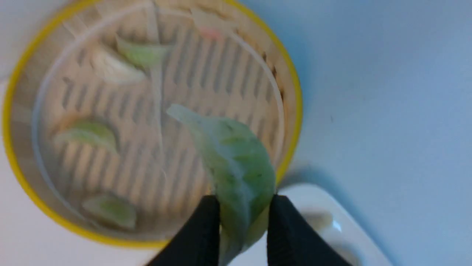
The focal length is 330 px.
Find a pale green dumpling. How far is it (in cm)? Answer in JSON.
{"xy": [145, 54], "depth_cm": 32.6}
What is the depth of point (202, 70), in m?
0.333
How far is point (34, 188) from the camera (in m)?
0.276
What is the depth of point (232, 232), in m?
0.112
